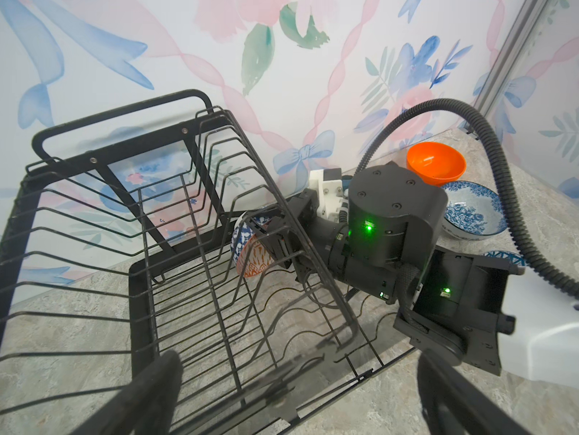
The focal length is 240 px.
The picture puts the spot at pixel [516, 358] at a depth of 0.16 m.
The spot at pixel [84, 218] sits 0.41 m from the camera.
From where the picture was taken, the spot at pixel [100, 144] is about 0.35 m away.
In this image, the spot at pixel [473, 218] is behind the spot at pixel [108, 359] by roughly 0.07 m.
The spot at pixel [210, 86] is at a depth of 0.36 m.
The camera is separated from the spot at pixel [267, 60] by 0.37 m.
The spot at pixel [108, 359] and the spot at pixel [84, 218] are 0.21 m apart.
